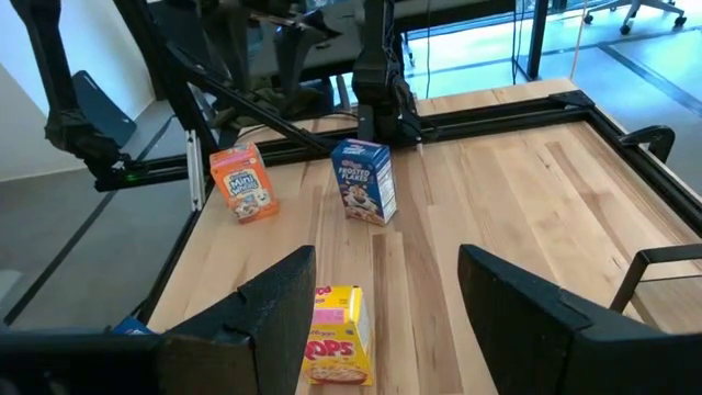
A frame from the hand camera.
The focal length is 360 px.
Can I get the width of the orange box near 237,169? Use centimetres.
~7.5 cm.
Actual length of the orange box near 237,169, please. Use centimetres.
~12.8 cm.
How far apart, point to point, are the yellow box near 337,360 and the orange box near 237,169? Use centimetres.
~33.0 cm.
